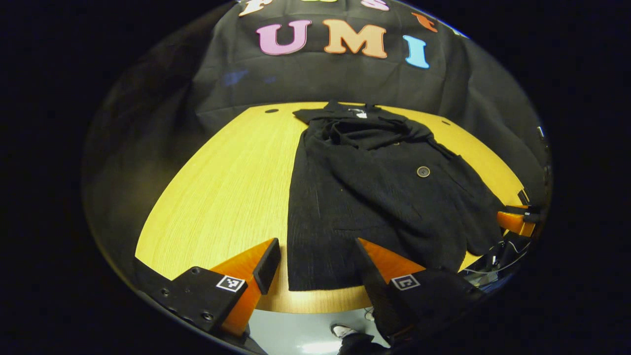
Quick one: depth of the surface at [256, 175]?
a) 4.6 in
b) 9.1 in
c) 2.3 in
b) 9.1 in
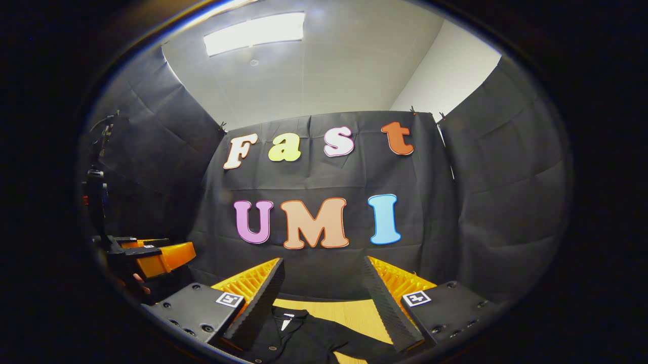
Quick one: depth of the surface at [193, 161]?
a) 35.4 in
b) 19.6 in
a) 35.4 in
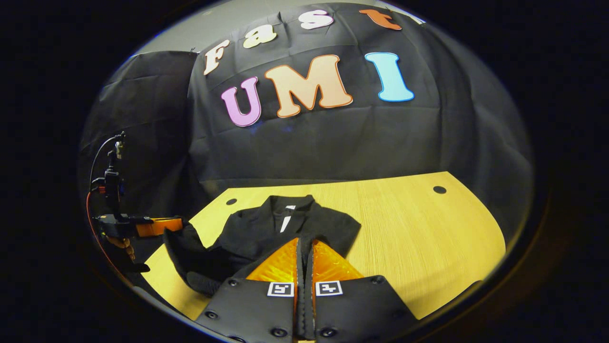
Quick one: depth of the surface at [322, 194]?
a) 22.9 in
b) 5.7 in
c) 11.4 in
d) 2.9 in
a) 22.9 in
